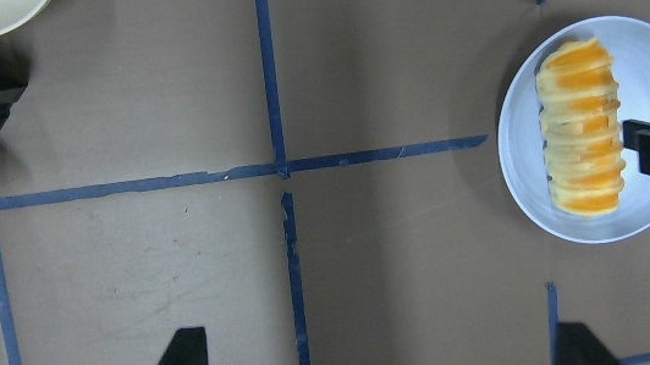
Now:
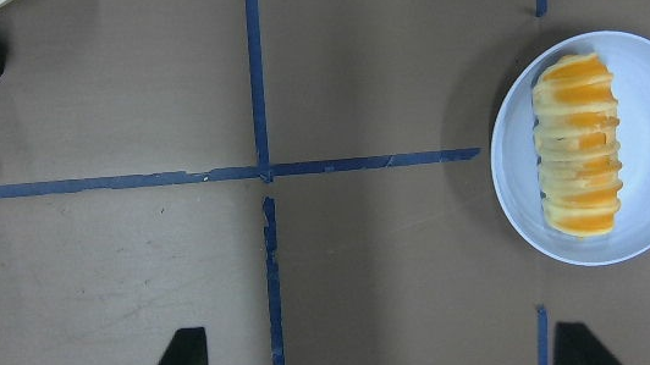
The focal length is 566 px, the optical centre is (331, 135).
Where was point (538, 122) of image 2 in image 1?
[543, 108]
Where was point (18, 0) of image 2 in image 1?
[38, 15]
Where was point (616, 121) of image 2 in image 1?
[617, 104]
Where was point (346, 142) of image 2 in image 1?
[358, 136]
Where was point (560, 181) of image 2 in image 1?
[565, 164]
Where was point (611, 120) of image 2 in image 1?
[613, 103]
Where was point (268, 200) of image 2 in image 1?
[286, 195]
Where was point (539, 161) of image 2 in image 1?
[545, 146]
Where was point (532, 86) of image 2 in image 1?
[535, 73]
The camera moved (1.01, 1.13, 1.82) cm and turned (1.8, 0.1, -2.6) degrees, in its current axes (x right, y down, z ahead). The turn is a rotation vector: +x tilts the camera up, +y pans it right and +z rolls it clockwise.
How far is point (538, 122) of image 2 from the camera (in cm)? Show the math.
In image 1: (543, 108)
Lens distortion: small
Corrected for the turn = (543, 108) rotated by (-1.8, -0.1, 2.6) degrees = (542, 135)
Shift in y = 135 − 122 = 13 px
Pixels from centre = 135 − 135 = 0 px
Depth = (focal length × move down − pixels from centre × move ahead) / shift = (566 × 1.13 − 0 × 1.82) / 13 = (639.58 − 0) / 13 = 639.58 / 13 = 49.2 cm
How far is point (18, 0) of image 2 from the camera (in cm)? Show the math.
In image 1: (38, 15)
Lens distortion: small
Corrected for the turn = (38, 15) rotated by (-1.8, -0.1, 2.6) degrees = (44, 20)
Shift in x = 44 − 18 = 26 px
Pixels from centre = 44 − 331 = -287 px
Depth = (focal length × move right − pixels from centre × move ahead) / shift = (566 × 1.01 − (-287) × 1.82) / 26 = (571.66 − (-522.34)) / 26 = 1094 / 26 = 42.1 cm
